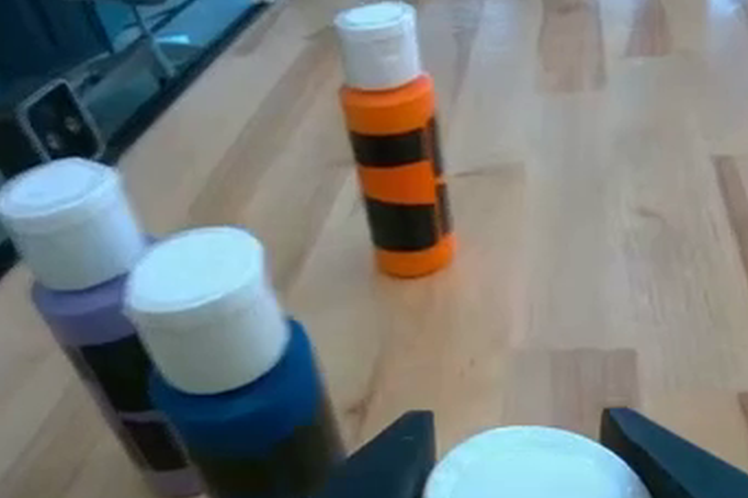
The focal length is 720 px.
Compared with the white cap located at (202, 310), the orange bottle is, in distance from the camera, farther.
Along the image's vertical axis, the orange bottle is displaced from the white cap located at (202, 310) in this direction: up.
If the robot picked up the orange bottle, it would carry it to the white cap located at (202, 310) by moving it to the left in the frame.
